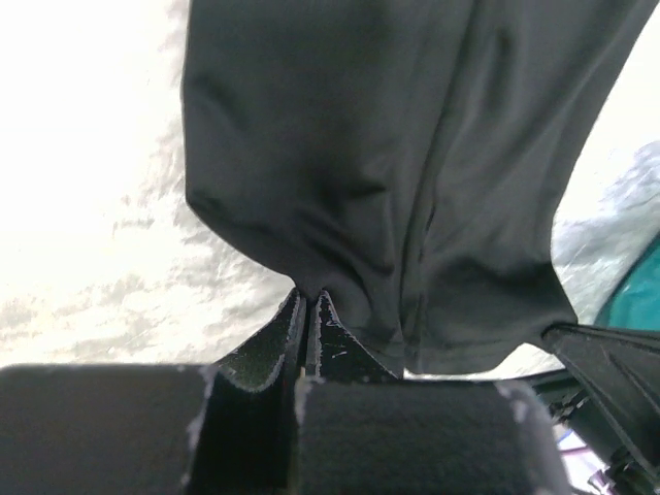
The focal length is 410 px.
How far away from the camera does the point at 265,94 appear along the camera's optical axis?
0.164 metres

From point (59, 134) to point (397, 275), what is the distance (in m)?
0.178

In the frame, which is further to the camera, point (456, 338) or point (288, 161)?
point (456, 338)

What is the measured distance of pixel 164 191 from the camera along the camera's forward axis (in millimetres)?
169

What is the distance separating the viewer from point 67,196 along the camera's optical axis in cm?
15.6

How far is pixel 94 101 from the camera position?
0.469 ft

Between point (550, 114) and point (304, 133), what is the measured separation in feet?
0.457

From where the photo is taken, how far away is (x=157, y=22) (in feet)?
0.451

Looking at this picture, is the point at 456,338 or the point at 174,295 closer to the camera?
the point at 174,295

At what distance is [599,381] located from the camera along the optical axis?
0.217 metres

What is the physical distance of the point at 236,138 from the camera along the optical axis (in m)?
0.168

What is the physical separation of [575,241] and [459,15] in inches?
7.99

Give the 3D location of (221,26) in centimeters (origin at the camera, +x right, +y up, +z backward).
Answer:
(-3.8, 8.0, -14.4)

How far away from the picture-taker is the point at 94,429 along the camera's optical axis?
30 mm

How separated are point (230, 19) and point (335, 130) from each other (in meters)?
0.061

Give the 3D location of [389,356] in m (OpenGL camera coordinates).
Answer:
(0.040, -0.069, -0.262)

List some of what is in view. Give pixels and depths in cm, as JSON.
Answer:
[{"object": "black t-shirt", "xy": [413, 175], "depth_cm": 21.1}]

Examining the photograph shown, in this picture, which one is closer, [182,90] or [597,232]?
[182,90]
